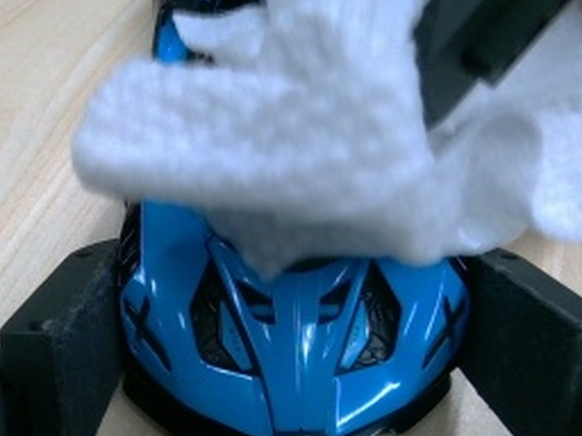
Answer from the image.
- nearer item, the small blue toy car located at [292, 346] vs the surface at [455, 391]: the small blue toy car located at [292, 346]
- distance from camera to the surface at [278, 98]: 6.2 centimetres
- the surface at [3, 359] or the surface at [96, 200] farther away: the surface at [96, 200]
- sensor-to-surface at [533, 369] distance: 7.1 centimetres
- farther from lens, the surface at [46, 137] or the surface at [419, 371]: the surface at [46, 137]
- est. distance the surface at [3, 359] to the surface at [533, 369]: 7.0 centimetres
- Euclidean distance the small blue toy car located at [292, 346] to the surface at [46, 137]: 9.4 centimetres
